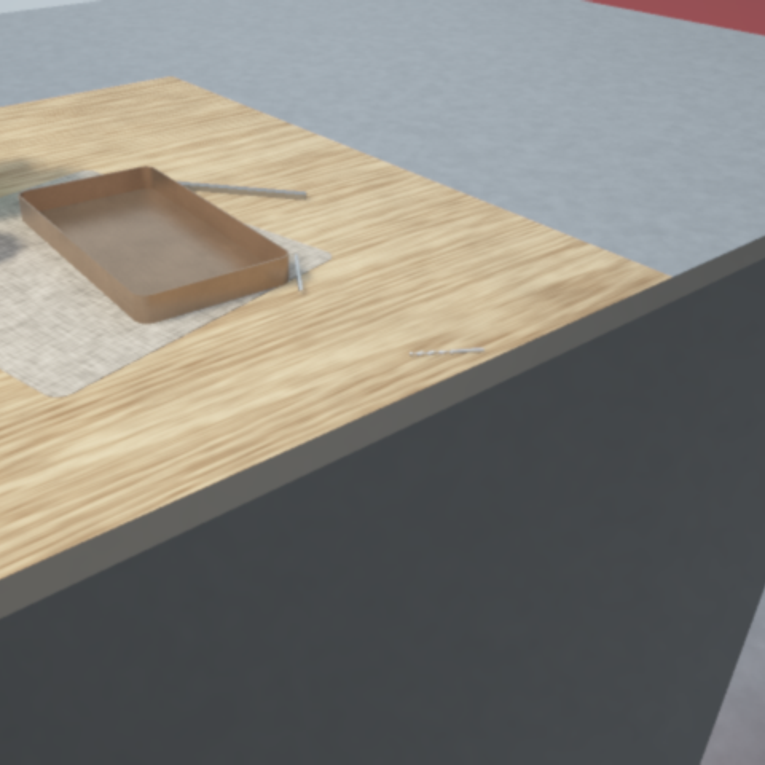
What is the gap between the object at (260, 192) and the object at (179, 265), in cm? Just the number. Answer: 0.7
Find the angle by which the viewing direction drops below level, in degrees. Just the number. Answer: 32
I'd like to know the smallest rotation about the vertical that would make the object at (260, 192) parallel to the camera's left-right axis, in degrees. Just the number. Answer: 8
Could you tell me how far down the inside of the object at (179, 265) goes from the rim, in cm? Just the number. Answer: 2.6
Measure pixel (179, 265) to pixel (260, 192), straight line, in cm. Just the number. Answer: 20.1
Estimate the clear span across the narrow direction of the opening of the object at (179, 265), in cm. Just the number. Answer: 15.7
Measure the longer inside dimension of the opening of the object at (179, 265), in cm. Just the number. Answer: 29.3
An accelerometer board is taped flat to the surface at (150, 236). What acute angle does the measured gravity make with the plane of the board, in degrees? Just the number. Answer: 90
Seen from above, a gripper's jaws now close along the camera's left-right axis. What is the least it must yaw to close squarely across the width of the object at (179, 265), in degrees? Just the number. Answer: 41
